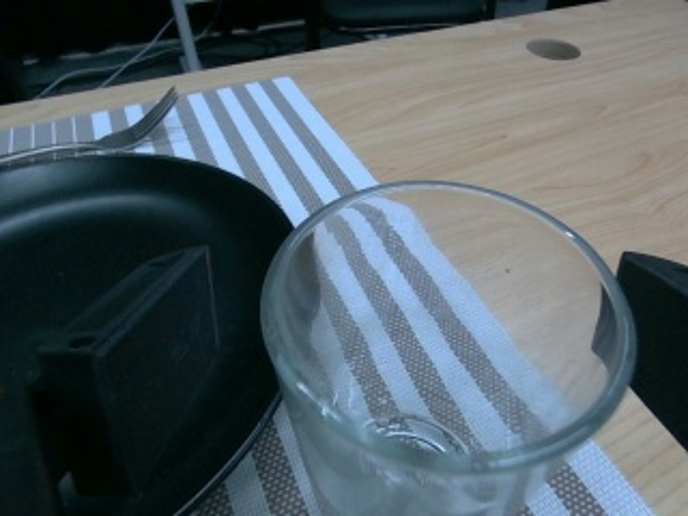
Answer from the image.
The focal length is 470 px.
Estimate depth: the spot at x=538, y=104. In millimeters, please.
349 millimetres
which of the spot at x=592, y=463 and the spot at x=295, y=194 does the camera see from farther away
the spot at x=295, y=194
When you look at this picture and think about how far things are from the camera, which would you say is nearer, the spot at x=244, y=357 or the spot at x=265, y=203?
the spot at x=244, y=357
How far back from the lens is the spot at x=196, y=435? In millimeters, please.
167 millimetres
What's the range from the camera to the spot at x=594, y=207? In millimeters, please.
264 millimetres
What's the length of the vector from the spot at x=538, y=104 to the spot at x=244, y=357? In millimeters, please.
294 millimetres
